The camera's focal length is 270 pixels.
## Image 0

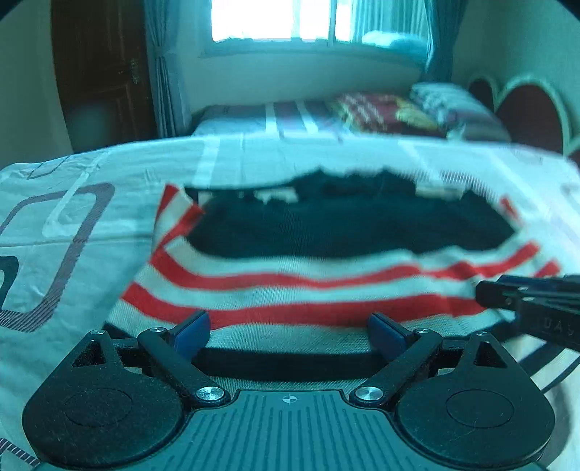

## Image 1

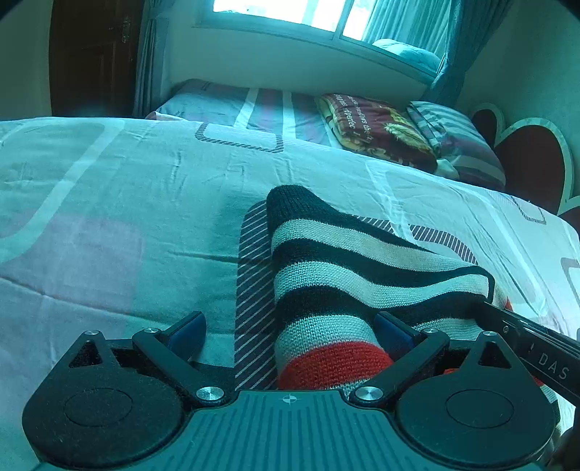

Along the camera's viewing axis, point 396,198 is 25.7 cm out.
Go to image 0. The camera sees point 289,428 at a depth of 5.1 cm.
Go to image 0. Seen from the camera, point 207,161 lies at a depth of 33.0 cm.
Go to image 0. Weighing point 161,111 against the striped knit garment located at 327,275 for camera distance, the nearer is the striped knit garment located at 327,275.
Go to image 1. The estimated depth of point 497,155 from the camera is 129.1 cm.
